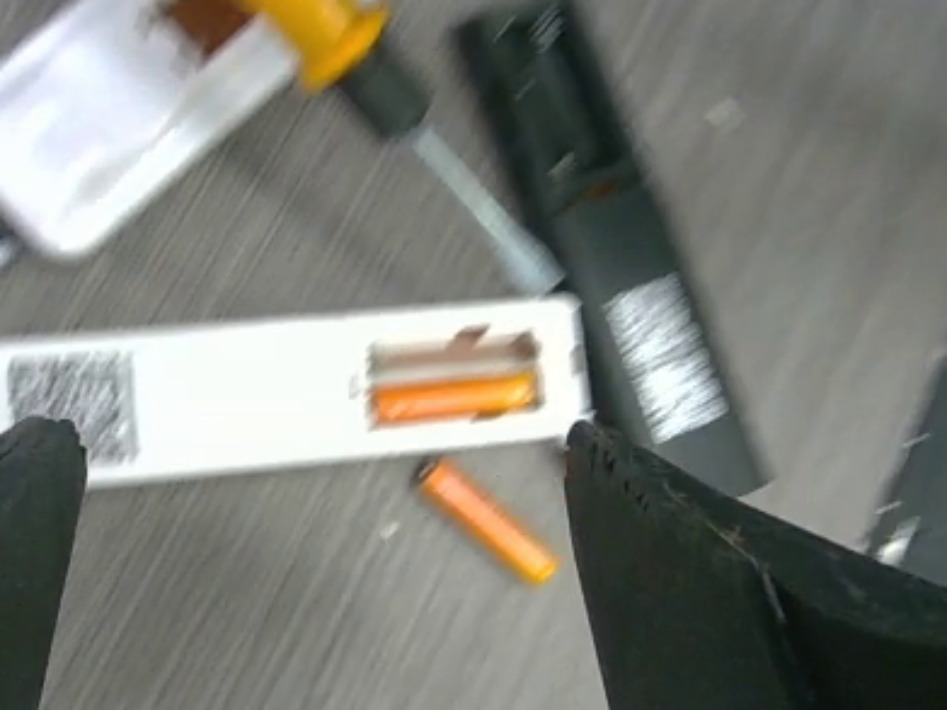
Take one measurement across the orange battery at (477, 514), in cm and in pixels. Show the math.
Physical size ≈ 4.5 cm
Endpoints: (422, 465), (549, 579)
Size in pixels = sqrt((549 - 422)^2 + (579 - 465)^2) = 171 px
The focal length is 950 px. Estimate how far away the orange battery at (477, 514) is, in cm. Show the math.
Distance = focal length * physical size / size in pixels = 950 * 4.5 / 171 = 25.0 cm
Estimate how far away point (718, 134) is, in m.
0.282
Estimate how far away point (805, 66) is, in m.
0.290
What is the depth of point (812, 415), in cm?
27.7
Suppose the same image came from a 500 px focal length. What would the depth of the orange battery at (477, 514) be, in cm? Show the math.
Distance = focal length * physical size / size in pixels = 500 * 4.5 / 171 = 13.2 cm
